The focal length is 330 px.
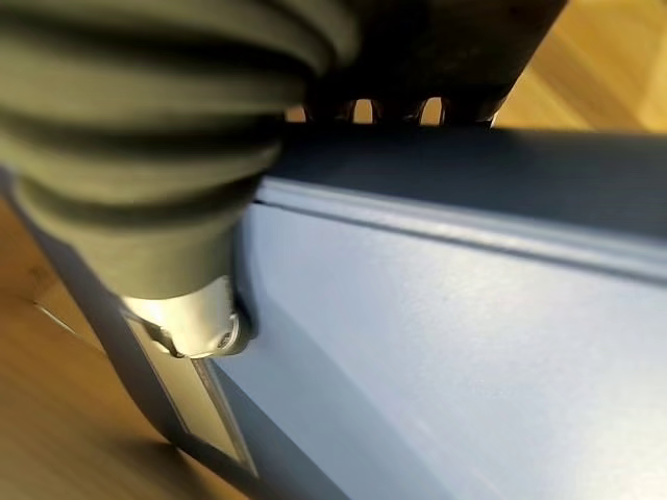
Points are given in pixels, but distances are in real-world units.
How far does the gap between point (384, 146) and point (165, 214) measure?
0.149 ft

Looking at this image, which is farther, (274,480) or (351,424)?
(274,480)

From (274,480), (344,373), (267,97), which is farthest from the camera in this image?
(274,480)

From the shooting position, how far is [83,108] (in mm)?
51

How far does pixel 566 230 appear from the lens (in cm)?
4.8

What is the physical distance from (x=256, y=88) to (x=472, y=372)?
0.076m

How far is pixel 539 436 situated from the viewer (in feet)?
0.244

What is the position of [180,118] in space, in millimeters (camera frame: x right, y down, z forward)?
(-23, -24, 54)

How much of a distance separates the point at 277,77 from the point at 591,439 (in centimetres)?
8.7

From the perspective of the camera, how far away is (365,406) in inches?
3.42

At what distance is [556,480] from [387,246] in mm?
64

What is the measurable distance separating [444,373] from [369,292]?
0.031 metres

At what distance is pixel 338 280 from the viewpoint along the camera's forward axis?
0.071m

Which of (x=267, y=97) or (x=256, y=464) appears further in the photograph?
(x=256, y=464)

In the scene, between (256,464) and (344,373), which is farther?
(256,464)

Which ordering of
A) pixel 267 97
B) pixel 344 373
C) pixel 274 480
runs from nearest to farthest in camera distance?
pixel 267 97
pixel 344 373
pixel 274 480

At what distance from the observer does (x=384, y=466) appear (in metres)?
0.098

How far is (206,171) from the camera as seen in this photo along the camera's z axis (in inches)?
2.32

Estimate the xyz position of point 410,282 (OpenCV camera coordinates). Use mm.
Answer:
(17, 3, 62)

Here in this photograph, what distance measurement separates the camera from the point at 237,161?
0.200 ft

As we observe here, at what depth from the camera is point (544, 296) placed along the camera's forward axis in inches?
2.01

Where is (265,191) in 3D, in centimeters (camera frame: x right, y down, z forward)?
(-1.1, -1.6, 6.9)
